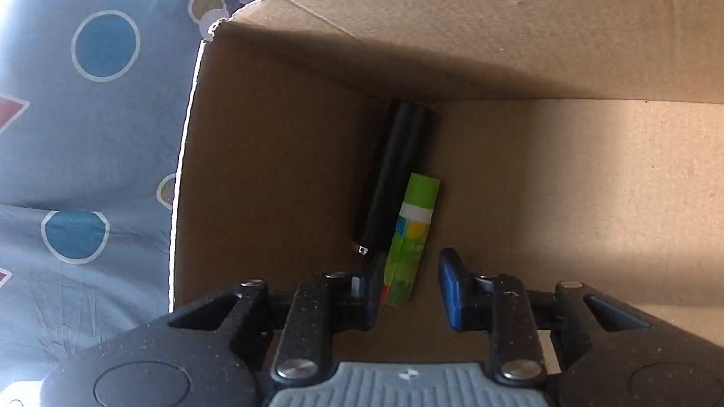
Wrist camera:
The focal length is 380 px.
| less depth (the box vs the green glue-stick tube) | the box |
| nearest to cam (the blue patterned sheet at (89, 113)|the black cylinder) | the black cylinder |
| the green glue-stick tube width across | 1.6 cm |
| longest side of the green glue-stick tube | 6.8 cm |
